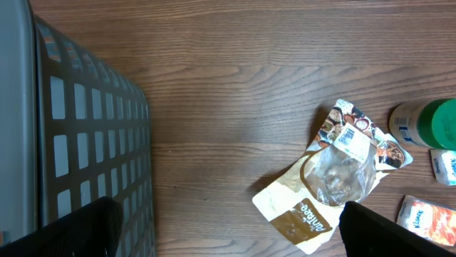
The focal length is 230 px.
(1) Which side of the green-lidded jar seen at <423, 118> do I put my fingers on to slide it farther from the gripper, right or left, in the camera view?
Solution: left
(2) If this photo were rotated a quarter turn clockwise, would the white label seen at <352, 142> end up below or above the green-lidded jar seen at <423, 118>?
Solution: above
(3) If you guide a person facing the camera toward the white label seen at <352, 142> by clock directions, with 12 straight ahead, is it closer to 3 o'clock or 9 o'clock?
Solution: 9 o'clock
